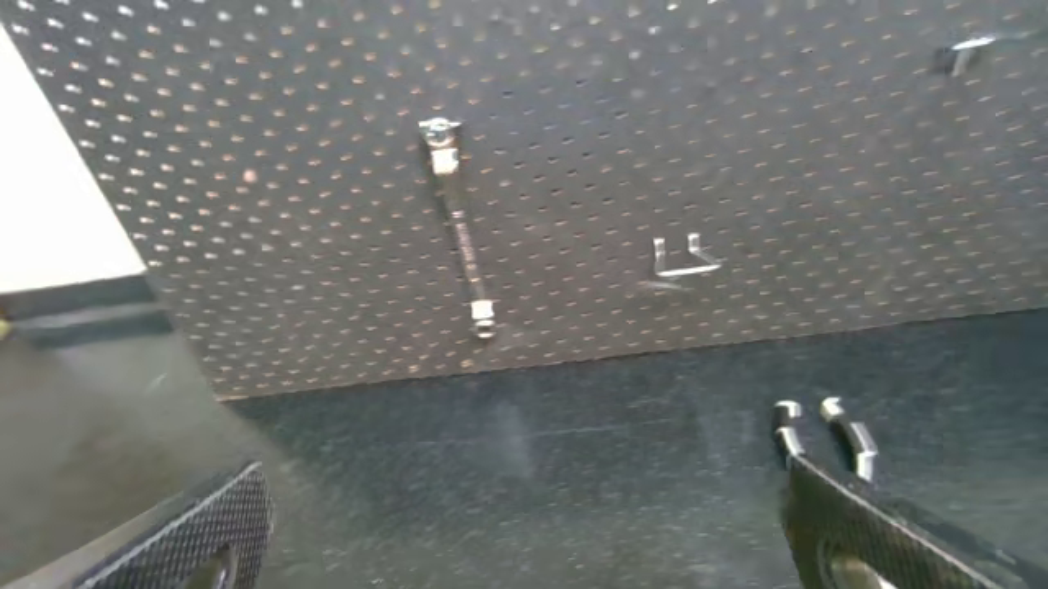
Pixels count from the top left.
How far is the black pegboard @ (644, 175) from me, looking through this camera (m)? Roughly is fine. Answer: 0.41 m
